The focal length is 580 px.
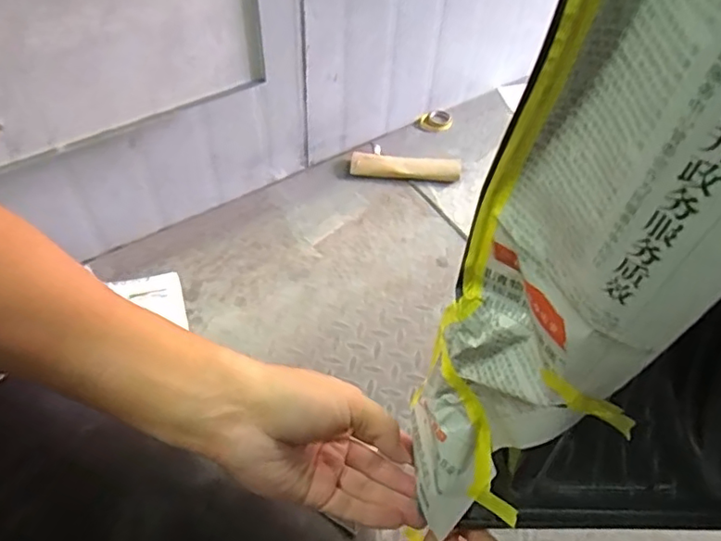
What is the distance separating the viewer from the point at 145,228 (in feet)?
3.003

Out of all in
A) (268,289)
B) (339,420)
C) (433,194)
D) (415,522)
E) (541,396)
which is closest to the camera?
(541,396)

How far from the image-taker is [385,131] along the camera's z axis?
1078mm

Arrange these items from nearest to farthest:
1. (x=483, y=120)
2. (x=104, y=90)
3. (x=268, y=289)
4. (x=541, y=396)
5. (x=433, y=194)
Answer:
(x=541, y=396), (x=104, y=90), (x=268, y=289), (x=433, y=194), (x=483, y=120)

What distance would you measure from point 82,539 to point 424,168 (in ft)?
2.545

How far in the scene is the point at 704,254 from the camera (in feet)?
0.575

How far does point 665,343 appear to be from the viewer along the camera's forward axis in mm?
211

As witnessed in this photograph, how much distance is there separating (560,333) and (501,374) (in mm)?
67

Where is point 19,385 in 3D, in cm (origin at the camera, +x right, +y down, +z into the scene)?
(-23.3, 7.9, 39.8)

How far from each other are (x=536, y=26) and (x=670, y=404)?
990 millimetres

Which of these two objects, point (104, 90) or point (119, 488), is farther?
point (104, 90)

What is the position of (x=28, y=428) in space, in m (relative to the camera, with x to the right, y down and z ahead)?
(-0.228, 0.108, 0.399)

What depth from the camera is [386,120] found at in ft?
3.489

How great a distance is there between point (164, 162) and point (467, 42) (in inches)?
24.81

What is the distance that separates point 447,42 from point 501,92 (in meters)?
0.174

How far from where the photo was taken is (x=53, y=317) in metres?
0.337

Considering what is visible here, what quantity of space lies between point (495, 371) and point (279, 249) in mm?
654

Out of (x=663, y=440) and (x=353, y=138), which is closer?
(x=663, y=440)

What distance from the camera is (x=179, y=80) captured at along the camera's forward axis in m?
0.704

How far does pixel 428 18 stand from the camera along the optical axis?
96.8cm

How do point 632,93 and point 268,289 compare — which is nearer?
point 632,93

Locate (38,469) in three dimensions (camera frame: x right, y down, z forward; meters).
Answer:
(-0.220, 0.136, 0.397)

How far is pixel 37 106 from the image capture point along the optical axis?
24.79 inches
